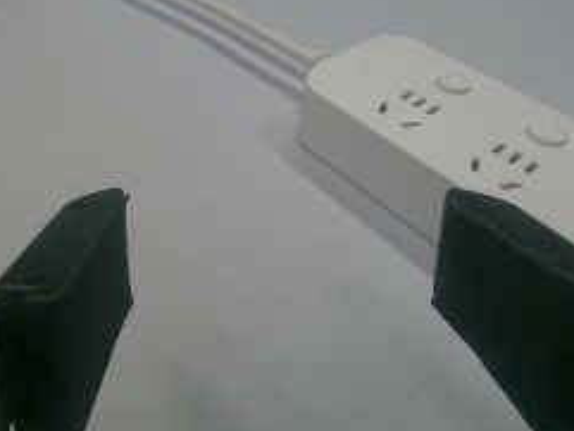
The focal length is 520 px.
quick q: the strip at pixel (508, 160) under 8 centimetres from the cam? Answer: no
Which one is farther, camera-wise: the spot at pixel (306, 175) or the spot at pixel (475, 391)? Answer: the spot at pixel (306, 175)
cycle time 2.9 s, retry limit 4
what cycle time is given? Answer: The cycle time is 2.9 s.
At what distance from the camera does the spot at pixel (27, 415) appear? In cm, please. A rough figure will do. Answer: 7 centimetres
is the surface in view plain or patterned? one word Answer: Plain
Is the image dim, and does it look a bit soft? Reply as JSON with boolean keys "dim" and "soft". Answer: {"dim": true, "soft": true}
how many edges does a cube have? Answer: 12 edges
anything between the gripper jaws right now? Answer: No, nothing held
